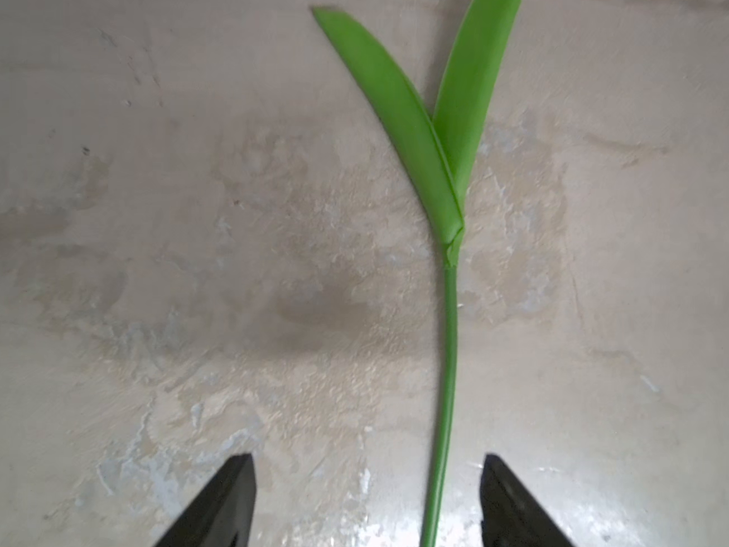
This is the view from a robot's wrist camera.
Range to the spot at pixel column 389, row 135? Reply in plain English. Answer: In camera coordinates, the spot at pixel column 389, row 135 has a depth of 0.151 m.
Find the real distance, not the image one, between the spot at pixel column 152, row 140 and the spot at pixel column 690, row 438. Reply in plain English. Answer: Measured point to point, the spot at pixel column 152, row 140 and the spot at pixel column 690, row 438 are 0.246 m apart.
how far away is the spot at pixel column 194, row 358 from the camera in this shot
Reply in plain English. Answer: In camera coordinates, the spot at pixel column 194, row 358 has a depth of 0.153 m.
